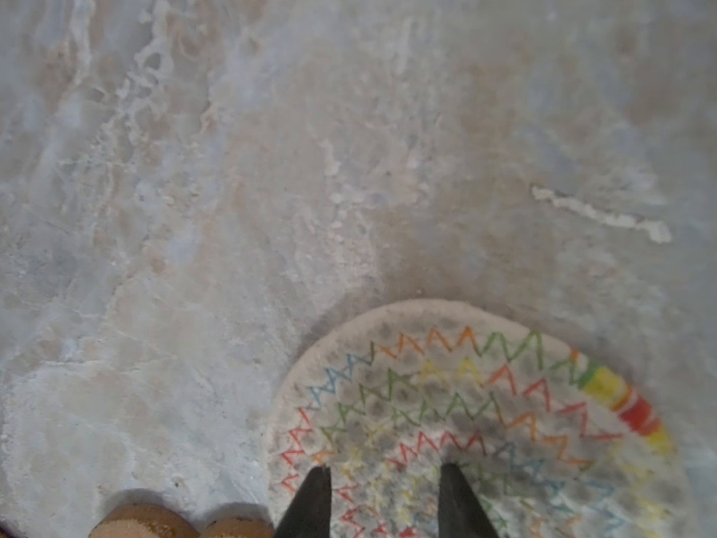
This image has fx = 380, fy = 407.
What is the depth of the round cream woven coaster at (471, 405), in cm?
9.6
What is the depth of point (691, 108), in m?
0.070
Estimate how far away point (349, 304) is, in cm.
9.9
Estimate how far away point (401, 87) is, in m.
0.082
